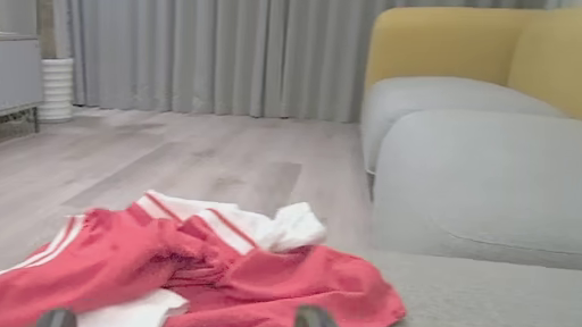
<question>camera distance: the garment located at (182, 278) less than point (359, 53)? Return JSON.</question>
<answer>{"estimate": true}</answer>
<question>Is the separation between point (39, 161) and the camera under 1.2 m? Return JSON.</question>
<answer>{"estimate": false}</answer>
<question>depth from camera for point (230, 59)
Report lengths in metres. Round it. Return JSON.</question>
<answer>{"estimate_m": 3.9}</answer>
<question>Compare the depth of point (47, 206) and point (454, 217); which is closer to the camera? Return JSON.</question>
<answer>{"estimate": "point (454, 217)"}</answer>
